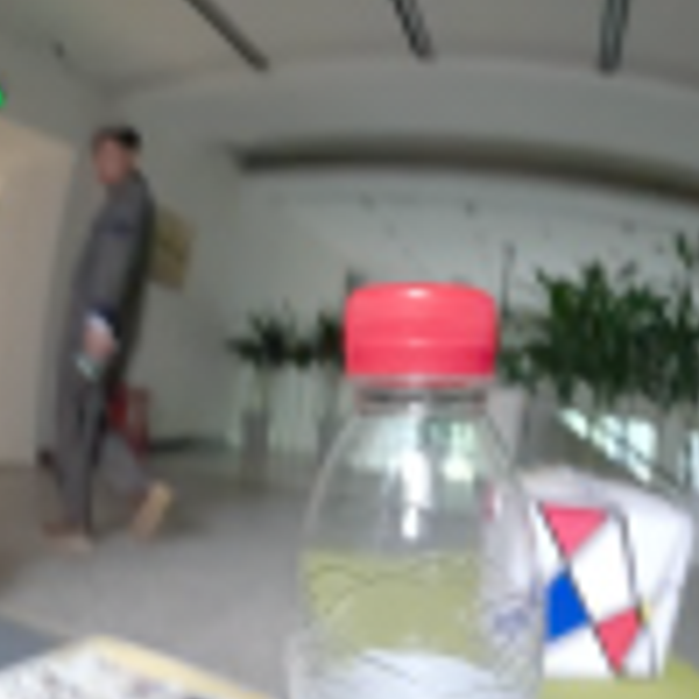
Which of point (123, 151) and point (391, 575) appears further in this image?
point (123, 151)

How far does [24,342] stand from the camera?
14.187 feet

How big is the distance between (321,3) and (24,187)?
9.042ft

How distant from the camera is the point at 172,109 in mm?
5029

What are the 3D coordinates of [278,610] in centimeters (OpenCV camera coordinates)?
(-25.0, 85.5, 192.5)

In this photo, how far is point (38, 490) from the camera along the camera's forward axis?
344.7cm

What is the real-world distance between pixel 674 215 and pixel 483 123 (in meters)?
2.169

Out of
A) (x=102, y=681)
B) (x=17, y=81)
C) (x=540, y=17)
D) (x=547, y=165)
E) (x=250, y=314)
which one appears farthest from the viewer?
(x=250, y=314)

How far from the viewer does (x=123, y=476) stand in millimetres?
2535

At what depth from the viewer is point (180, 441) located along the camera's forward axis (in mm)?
6049

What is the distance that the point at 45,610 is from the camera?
1.664 m

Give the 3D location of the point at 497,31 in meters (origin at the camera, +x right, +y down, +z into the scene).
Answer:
(0.841, -2.098, 3.466)

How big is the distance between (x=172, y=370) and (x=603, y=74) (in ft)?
14.817

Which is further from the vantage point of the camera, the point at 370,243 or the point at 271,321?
the point at 370,243

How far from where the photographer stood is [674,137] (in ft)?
13.469

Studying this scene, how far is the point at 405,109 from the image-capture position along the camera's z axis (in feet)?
15.636

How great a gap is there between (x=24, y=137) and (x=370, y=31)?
101.54 inches

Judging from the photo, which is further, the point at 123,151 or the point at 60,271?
the point at 60,271

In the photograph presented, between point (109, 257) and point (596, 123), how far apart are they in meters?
3.671

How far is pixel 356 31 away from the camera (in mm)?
3738

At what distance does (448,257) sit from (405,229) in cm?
65.2

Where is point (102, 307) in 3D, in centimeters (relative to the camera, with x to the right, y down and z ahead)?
(-94.2, -20.9, 225.1)

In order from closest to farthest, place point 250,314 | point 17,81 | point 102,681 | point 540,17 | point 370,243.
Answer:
point 102,681 < point 540,17 < point 17,81 < point 250,314 < point 370,243
